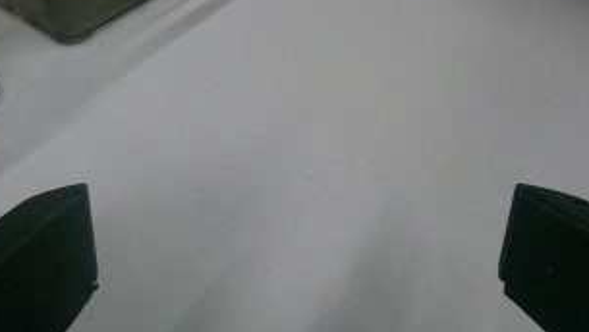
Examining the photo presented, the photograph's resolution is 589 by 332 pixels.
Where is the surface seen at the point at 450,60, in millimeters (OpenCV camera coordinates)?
(81, -55, 226)

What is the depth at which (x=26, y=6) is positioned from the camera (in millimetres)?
179

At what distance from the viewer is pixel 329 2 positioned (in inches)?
9.61

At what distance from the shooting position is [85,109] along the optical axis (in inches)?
6.48

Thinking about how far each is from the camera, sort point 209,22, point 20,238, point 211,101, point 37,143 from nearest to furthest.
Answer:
1. point 20,238
2. point 37,143
3. point 211,101
4. point 209,22

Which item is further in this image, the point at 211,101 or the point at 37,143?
the point at 211,101

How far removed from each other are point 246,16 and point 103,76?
84mm

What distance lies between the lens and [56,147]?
150 mm

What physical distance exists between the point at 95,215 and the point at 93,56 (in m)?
0.09

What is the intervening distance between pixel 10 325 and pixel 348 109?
15.4 cm

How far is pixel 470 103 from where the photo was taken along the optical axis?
0.21 meters

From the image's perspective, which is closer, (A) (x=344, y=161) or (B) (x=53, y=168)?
(B) (x=53, y=168)

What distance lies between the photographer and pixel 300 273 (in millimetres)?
137

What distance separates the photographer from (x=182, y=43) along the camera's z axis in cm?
20.0

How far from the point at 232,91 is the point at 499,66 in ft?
0.47

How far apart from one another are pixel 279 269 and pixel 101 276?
5.6cm

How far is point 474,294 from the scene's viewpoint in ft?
0.47

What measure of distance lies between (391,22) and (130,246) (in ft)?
0.61

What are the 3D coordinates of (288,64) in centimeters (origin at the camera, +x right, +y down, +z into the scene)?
(-0.3, -4.9, 20.2)

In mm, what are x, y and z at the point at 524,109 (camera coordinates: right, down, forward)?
(110, -27, 211)

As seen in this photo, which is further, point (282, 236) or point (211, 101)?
point (211, 101)

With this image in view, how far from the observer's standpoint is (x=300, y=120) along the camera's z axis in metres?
0.18

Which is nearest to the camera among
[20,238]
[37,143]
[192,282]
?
[20,238]
